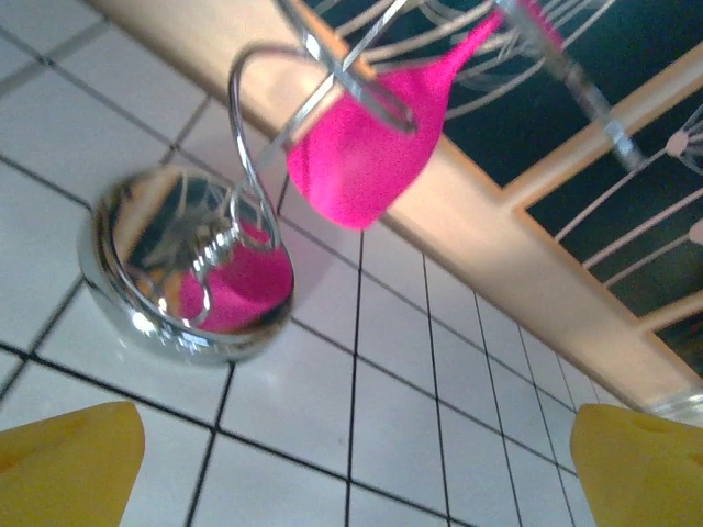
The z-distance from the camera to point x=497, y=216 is 54.1 centimetres.
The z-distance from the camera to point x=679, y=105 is 43.8 centimetres.
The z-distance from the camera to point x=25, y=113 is 27.2 centimetres.
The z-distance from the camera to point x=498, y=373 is 50.6 centimetres.
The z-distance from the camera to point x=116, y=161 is 30.0 centimetres.
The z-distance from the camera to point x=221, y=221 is 28.4 centimetres.
